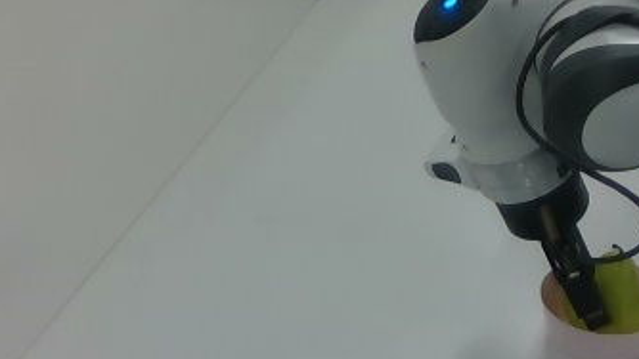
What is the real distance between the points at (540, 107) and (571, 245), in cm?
14.0
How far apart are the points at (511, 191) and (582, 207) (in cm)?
7.7
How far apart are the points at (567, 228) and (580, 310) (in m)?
0.08
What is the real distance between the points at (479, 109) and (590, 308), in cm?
23.0
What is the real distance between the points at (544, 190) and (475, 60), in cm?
14.0
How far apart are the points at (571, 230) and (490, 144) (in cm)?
12.2
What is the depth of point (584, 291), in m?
0.98
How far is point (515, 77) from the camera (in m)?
0.86
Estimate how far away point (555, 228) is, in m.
0.97
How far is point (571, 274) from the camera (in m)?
0.97
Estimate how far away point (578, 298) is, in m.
0.98
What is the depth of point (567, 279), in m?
0.97
